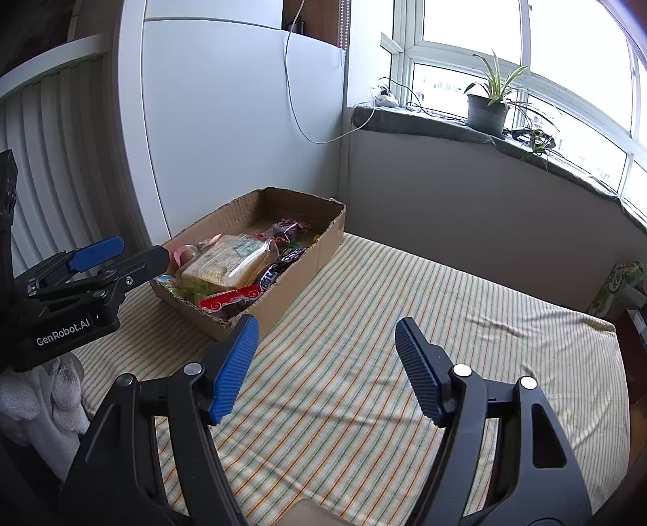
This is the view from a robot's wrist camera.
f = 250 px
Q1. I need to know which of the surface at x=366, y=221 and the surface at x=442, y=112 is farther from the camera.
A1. The surface at x=442, y=112

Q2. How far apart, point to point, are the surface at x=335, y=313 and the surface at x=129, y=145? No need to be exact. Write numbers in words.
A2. Thirty-five centimetres

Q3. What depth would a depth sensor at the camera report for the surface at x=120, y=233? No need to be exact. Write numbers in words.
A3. Thirty-seven centimetres

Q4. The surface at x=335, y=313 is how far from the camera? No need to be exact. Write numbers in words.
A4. Twenty-eight centimetres

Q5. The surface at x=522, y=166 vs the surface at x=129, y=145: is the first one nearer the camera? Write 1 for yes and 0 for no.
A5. 0

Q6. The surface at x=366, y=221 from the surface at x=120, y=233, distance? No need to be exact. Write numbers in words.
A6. Seventy-six centimetres

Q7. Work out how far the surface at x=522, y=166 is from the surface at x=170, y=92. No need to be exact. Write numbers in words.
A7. Eighty-two centimetres

